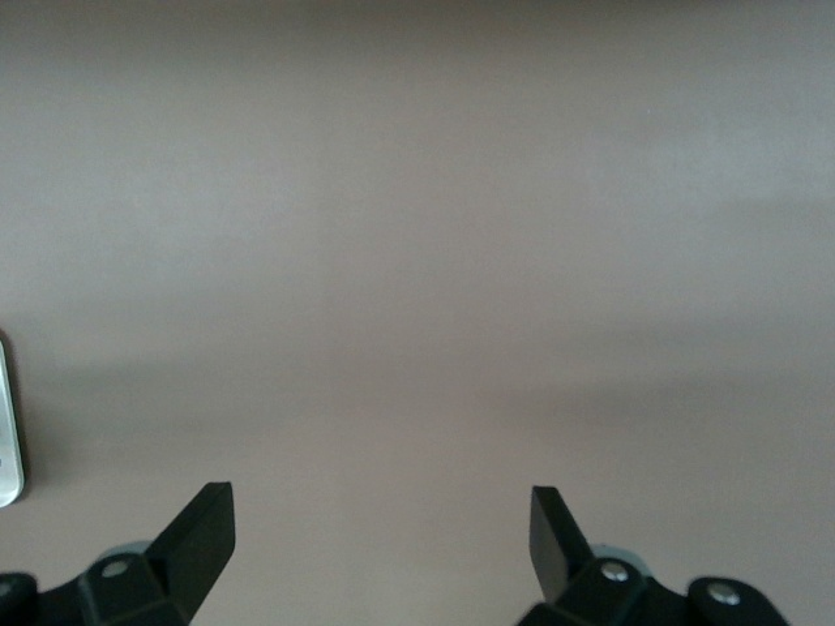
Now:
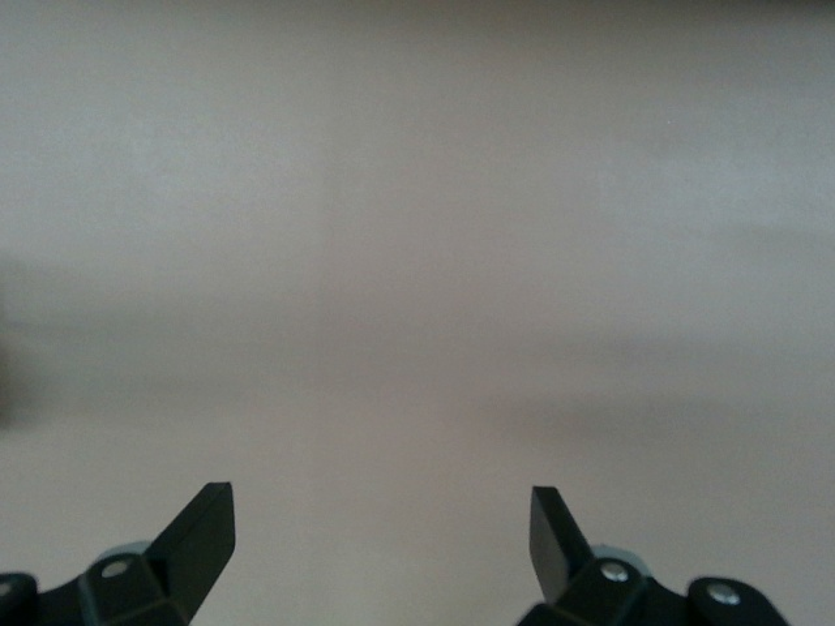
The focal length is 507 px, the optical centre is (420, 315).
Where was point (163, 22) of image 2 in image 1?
[150, 81]
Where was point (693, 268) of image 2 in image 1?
[693, 250]
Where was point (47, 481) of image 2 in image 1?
[87, 533]
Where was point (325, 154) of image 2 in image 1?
[316, 185]
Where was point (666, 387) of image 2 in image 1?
[682, 373]
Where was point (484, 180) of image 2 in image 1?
[474, 191]
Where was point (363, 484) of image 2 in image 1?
[391, 503]
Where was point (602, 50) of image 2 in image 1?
[573, 50]
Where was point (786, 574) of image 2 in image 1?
[834, 551]
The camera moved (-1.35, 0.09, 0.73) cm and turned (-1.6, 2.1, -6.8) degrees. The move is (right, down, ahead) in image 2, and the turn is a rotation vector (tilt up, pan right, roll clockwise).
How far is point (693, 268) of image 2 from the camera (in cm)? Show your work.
Match in image 1: (693, 250)
Lens distortion: small
Without the rotation = (693, 250) rotated by (1.6, -2.1, 6.8) degrees = (677, 268)
Parallax in x = 677 − 693 = -16 px
Pixels from centre = 677 − 420 = 257 px
Depth = (focal length × move right − pixels from centre × move ahead) ÷ parallax = (507 × (-1.35) − 257 × 0.73) ÷ (-16) = (-684.45 − 187.61) ÷ (-16) = -872.06 ÷ (-16) = 54.5 cm
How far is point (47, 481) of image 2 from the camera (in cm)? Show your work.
Match in image 1: (87, 533)
Lens distortion: small
Without the rotation = (87, 533) rotated by (1.6, -2.1, 6.8) degrees = (40, 479)
Parallax in x = 40 − 47 = -7 px, too small to triangulate
Estimated depth ≈ 58.1 cm
